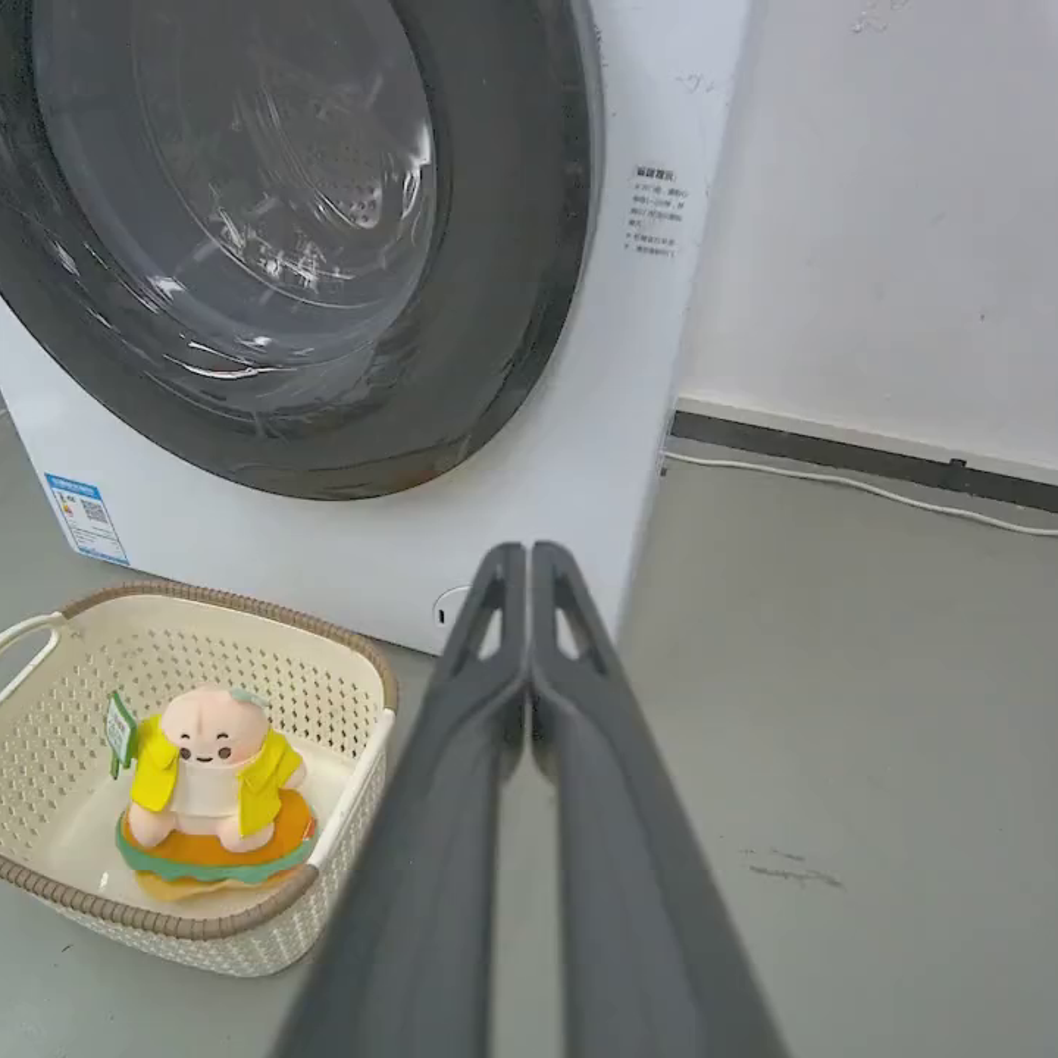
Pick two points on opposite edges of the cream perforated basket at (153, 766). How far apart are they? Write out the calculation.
Real size ≈ 25.1 cm
Edge pixels: (90, 926), (222, 594)
Apparent size = √((222 − 90)² + (926 − 594)²) = 357 px
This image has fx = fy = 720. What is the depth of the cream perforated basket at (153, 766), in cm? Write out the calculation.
Depth = focal length × real size / apparent size = 720 × 25.1 / 357 = 50.6 cm
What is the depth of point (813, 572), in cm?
86.1
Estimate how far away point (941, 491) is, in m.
0.98
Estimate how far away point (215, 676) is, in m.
0.63
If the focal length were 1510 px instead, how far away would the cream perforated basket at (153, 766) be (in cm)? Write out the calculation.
Depth = focal length × real size / apparent size = 1510 × 25.1 / 357 = 106.2 cm
